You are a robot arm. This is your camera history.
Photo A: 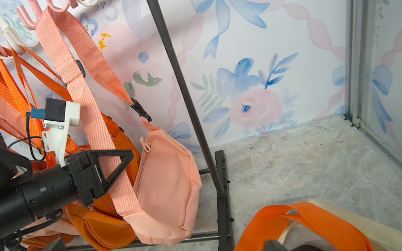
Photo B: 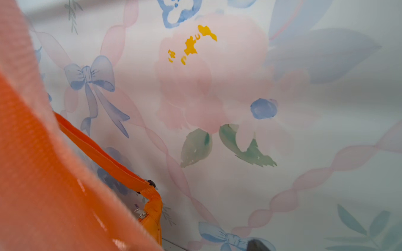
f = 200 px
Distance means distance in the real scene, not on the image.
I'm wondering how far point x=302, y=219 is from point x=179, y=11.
32.3 cm.
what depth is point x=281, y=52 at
24.2 cm.
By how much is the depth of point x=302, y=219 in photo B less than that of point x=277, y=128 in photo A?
33.3 cm.
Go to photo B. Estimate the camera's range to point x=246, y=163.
31.5 cm.
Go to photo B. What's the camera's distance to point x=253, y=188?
32.7 cm.
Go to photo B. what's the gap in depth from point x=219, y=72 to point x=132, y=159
14.1 cm.
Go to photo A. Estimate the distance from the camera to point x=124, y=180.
30.2 cm.
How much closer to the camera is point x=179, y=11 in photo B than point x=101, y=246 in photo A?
12.0 cm.
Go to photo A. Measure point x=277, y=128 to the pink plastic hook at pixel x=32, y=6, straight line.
63.4 cm.
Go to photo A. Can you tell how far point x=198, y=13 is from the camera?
50.4 cm.
